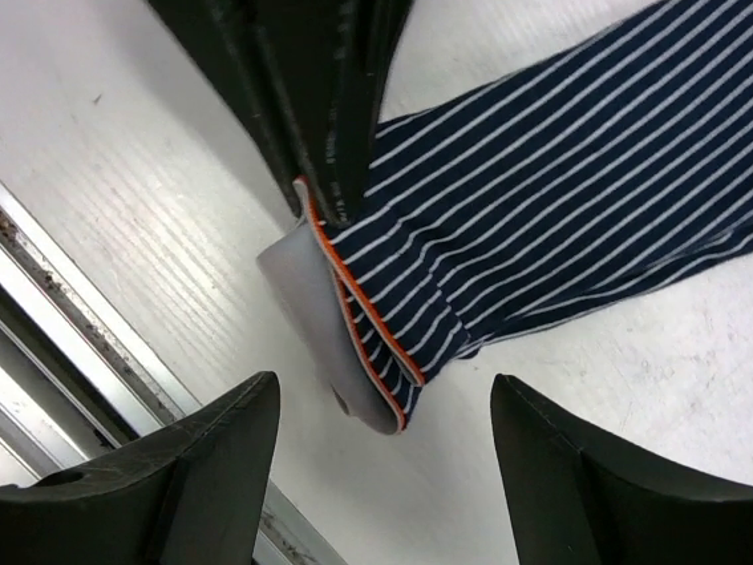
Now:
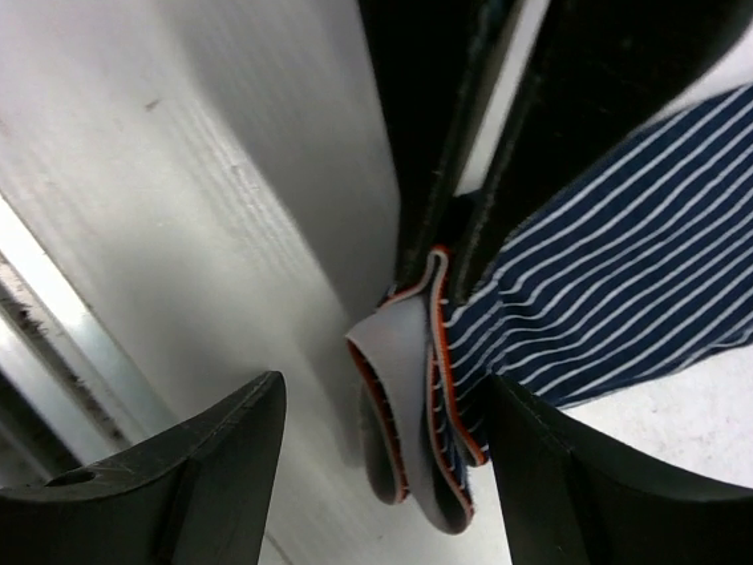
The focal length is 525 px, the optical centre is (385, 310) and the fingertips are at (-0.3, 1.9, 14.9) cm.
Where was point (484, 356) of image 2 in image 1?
[401, 277]
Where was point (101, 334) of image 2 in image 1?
[100, 297]
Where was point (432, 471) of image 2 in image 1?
[361, 375]
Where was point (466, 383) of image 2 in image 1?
[386, 301]
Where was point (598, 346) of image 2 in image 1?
[538, 262]
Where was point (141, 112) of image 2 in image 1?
[94, 107]
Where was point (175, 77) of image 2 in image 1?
[113, 72]
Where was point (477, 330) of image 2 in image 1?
[376, 249]
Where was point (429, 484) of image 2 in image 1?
[358, 386]
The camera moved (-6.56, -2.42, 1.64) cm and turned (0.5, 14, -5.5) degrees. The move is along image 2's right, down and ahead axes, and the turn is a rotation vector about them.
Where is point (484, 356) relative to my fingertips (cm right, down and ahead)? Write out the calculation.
Match in image 1: (401, 277)
Lens distortion: small
Without the rotation = (401, 277) rotated by (-0.5, -14, 5.5) degrees = (274, 276)
Disparity in x = 274 - 484 = -210 px
Pixels from centre = 274 - 385 = -111 px
Depth = (focal length × move right - pixels from centre × move ahead) / disparity = (525 × (-6.56) - (-111) × 1.64) / (-210) = (-3444 - (-182.04)) / (-210) = -3261.96 / (-210) = 15.5 cm
Right of the camera = (x - centre x) × depth / focal length = (484 - 385) × 15.5 / 525 = 2.9 cm
Down from the camera = (y - centre y) × depth / focal length = (356 - 310) × 15.5 / 525 = 1.4 cm
From the fingertips = (right, down, depth) - fingertips = (2.9, 1.4, 15.5) - (-0.3, 1.9, 14.9) = (3.2, -0.5, 0.6) cm
Between the fingers? maybe
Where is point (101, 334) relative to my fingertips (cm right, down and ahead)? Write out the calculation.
Match in image 1: (100, 297)
Lens distortion: small
Without the rotation = (100, 297) rotated by (-0.5, -14, 5.5) degrees = (-93, 260)
Disparity in x = -93 - 101 = -194 px
Pixels from centre = -93 - 385 = -478 px
Depth = (focal length × move right - pixels from centre × move ahead) / disparity = (525 × (-6.56) - (-478) × 1.64) / (-194) = (-3444 - (-783.92)) / (-194) = -2660.08 / (-194) = 13.7 cm
Right of the camera = (x - centre x) × depth / focal length = (101 - 385) × 13.7 / 525 = -7.4 cm
Down from the camera = (y - centre y) × depth / focal length = (334 - 310) × 13.7 / 525 = 0.6 cm
From the fingertips = (right, down, depth) - fingertips = (-7.4, 0.6, 13.7) - (-0.3, 1.9, 14.9) = (-7.1, -1.3, -1.2) cm
Between the fingers? no
